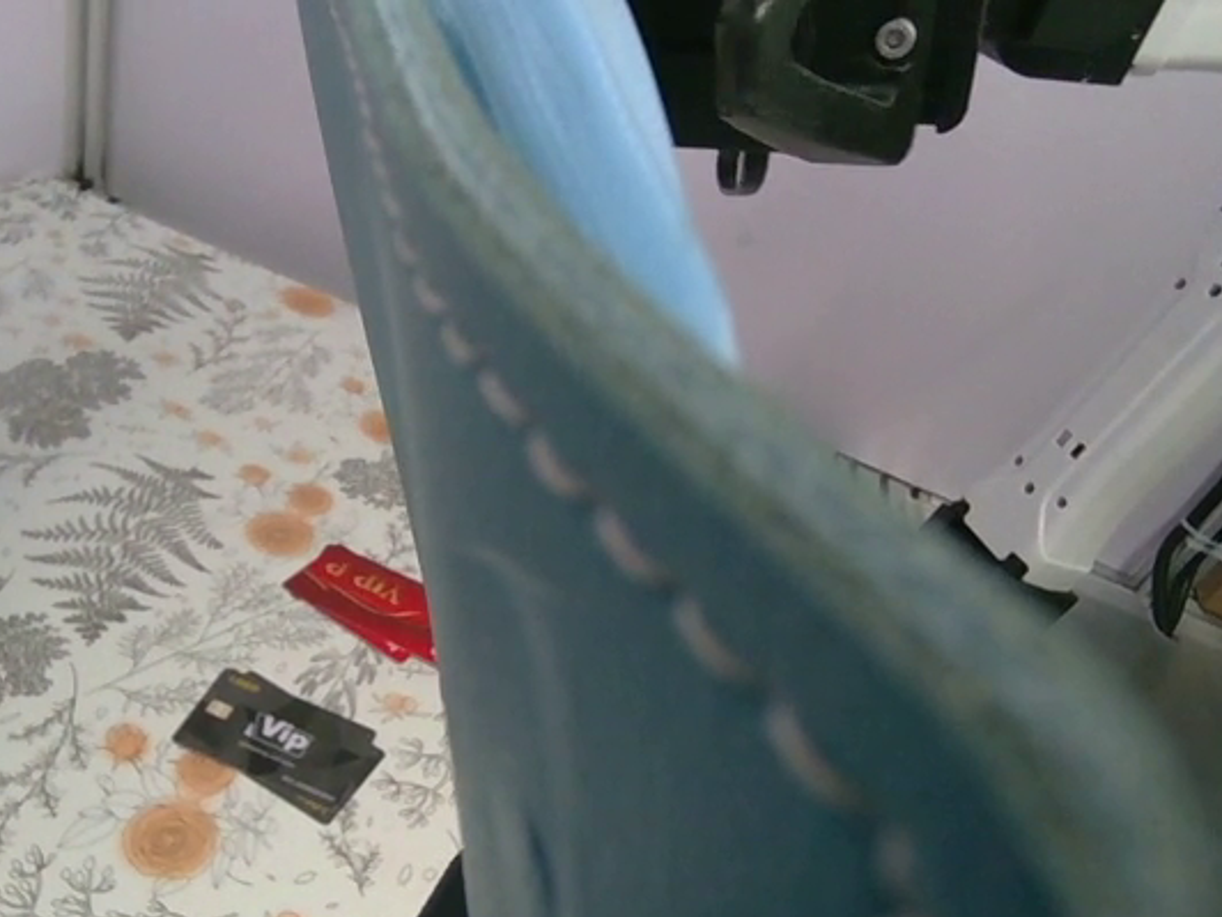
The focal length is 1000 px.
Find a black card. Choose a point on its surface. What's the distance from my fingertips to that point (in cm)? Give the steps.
Where the fingertips would meet: at (556, 908), depth ≈ 9.5 cm
Black card: at (258, 729), depth ≈ 49.0 cm
Ahead = object depth - fingertip depth = 49.0 - 9.5 = 39.5 cm
Right of the fingertips ≈ -13.9 cm
Down from the fingertips ≈ 5.5 cm
Straight-line distance = √(ahead² + right² + down²) = √(39.5² + (-13.9)² + 5.5²) = 42.2 cm
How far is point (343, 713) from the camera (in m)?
0.516
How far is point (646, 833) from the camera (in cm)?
6.4
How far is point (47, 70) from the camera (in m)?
0.811
